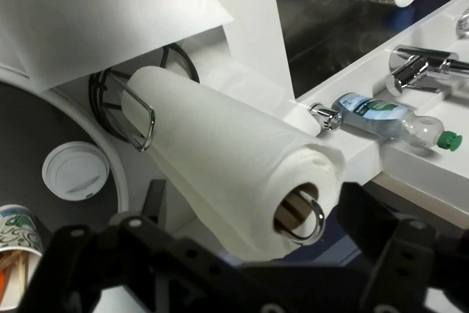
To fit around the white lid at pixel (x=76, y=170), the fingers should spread 9.0 cm.
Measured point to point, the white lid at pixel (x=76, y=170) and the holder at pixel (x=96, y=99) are 10.5 cm apart.
